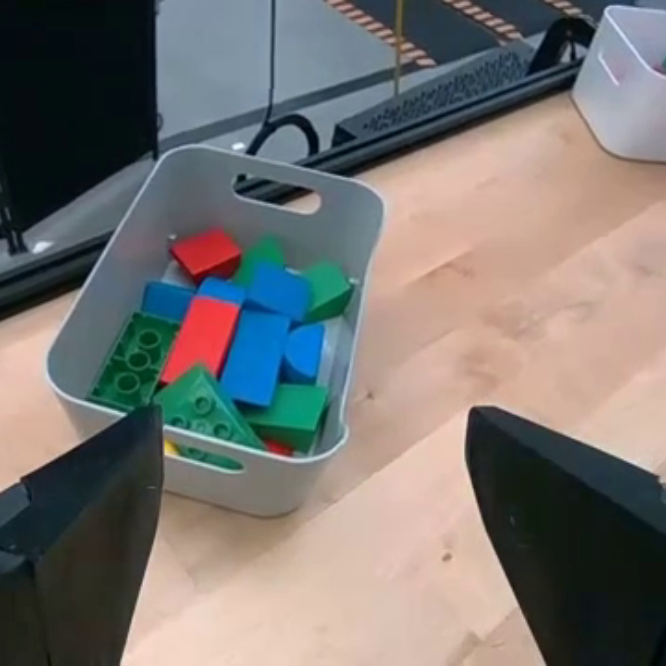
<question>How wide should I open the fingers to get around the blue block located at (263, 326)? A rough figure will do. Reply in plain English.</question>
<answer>Around 29 mm across.</answer>
